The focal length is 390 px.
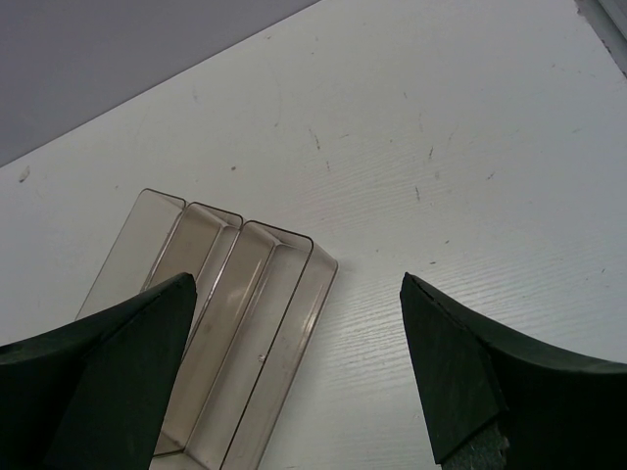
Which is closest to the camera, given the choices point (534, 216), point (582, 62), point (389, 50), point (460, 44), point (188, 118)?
point (534, 216)

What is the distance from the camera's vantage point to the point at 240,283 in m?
0.406

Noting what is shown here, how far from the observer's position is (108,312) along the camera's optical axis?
0.328 ft

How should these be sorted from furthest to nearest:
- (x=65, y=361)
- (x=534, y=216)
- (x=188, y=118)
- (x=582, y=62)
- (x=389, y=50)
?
(x=188, y=118), (x=389, y=50), (x=582, y=62), (x=534, y=216), (x=65, y=361)

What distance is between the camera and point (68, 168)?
630mm

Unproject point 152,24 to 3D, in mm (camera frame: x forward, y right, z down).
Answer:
(519, -221, -296)

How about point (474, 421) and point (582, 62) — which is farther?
point (582, 62)

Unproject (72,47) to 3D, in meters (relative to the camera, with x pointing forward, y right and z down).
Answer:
(0.535, -0.341, -0.273)

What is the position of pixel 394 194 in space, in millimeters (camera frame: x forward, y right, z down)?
(369, 77, -45)

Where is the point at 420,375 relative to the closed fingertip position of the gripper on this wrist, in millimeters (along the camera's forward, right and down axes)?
(-24, 41, 28)

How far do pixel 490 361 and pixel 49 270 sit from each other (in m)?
0.635

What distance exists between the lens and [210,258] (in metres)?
0.436

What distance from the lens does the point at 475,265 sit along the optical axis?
31.4cm

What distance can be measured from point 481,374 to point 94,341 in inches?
3.29

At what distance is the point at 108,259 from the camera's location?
1.393 feet

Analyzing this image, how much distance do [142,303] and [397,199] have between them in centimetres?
29.2

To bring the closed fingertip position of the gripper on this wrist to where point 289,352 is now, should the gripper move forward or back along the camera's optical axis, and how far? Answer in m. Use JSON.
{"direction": "forward", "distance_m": 0.207}

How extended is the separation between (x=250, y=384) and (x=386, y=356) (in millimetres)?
134

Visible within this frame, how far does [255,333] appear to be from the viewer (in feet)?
1.242

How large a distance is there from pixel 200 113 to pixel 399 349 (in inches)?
16.34

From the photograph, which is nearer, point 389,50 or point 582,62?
point 582,62

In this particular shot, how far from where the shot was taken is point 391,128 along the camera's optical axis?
0.396m

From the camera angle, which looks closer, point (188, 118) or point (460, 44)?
point (460, 44)

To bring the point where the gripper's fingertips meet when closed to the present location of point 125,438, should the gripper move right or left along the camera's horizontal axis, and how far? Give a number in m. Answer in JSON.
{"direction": "left", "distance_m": 0.041}

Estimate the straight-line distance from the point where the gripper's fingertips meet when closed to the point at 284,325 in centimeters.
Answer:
22.9

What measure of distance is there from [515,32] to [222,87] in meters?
0.363

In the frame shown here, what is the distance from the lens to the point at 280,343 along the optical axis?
0.364 meters
